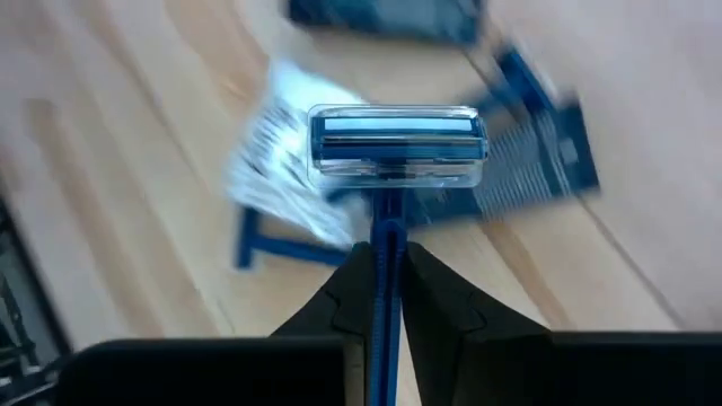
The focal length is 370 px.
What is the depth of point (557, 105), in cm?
16.7
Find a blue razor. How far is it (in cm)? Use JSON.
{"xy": [387, 150], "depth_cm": 8.3}
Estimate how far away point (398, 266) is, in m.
0.098
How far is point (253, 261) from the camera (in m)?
0.229
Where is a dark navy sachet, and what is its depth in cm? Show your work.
Location: (437, 20)
Edge pixels: (299, 22), (478, 22)
Apparent span = 478 − 299 = 179 px
Real span ≈ 9.4 cm
Distance = focal length × real span / apparent span = 370 × 9.4 / 179 = 19.4 cm
